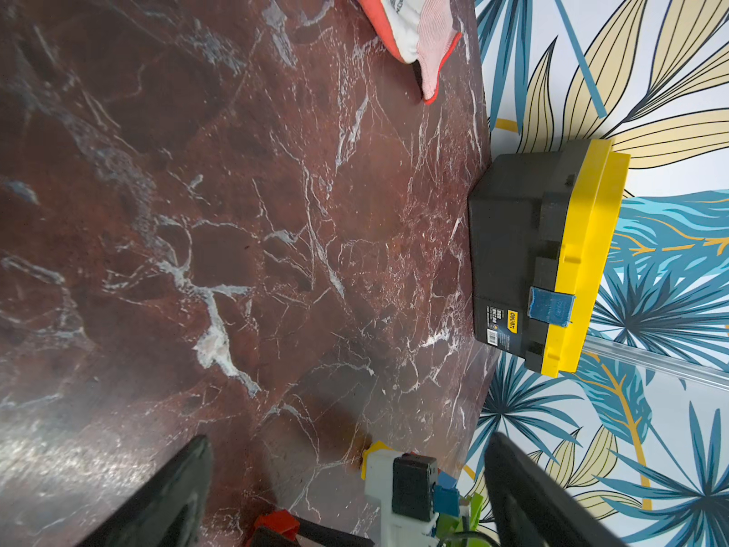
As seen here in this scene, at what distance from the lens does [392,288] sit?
1.157 ft

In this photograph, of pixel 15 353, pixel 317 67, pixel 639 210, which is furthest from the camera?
pixel 639 210

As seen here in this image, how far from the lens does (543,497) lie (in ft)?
0.230

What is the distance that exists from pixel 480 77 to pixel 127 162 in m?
0.453

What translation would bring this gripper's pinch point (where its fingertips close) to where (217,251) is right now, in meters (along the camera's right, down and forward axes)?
(-0.082, -0.062, 0.081)

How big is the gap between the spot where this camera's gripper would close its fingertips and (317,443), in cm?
22.7

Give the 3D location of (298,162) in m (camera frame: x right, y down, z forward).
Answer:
(-0.046, -0.073, 0.212)

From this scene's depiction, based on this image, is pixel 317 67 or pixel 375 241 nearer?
pixel 317 67

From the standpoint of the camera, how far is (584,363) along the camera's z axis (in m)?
0.917

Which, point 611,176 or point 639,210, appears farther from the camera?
point 639,210

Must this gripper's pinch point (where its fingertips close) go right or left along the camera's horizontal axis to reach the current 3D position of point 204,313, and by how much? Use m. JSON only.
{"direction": "left", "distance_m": 0.090}

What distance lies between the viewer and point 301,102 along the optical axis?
0.669 feet

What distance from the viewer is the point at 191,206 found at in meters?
0.160

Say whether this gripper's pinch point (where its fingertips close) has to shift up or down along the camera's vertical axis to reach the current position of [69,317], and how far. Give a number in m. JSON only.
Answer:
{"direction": "up", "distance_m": 0.033}

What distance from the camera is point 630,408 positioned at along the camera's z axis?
0.826m

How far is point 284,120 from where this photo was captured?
196 millimetres

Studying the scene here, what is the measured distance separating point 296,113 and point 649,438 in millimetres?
1053

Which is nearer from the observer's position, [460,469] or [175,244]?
[175,244]

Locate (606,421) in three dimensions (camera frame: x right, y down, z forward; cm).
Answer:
(62.6, 36.0, 83.2)

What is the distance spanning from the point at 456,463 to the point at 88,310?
2.827 ft

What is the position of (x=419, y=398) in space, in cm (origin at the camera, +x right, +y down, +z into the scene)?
(8.6, 18.5, 49.2)

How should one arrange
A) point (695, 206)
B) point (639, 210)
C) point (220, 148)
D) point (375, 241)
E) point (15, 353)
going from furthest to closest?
1. point (639, 210)
2. point (695, 206)
3. point (375, 241)
4. point (220, 148)
5. point (15, 353)

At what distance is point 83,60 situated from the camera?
0.116 meters

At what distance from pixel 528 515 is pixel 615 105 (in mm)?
543

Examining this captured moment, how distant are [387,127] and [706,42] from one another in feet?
1.231

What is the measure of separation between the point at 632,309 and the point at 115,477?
0.975m

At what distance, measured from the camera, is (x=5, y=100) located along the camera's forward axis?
0.336 feet
